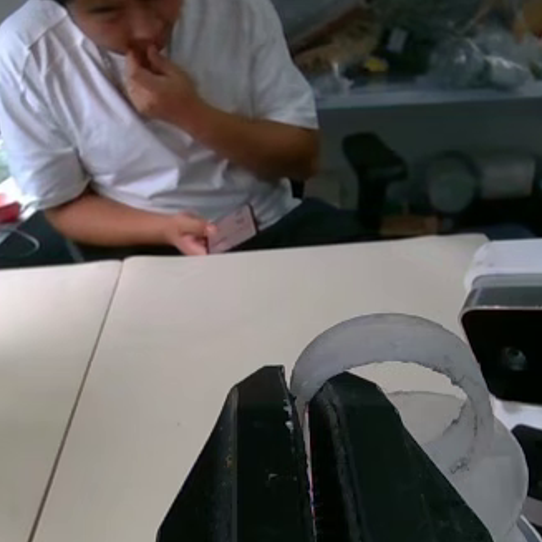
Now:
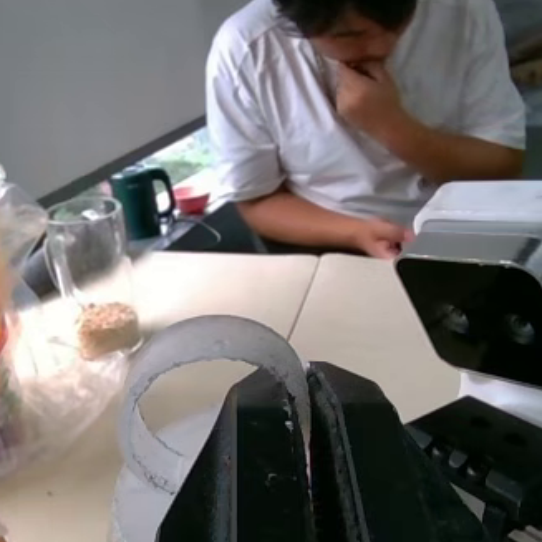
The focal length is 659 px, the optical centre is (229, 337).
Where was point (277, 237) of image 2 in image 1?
[90, 241]
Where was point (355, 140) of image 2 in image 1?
[155, 134]
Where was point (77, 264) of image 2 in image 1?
out of view
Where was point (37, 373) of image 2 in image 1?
out of view
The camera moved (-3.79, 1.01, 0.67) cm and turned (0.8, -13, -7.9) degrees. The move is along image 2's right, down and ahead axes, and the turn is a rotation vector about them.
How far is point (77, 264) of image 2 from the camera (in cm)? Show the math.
In image 1: out of view, so can't triangulate
Depth ~ 53.0 cm
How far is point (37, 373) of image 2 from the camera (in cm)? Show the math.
In image 1: out of view, so can't triangulate
Depth ~ 47.4 cm
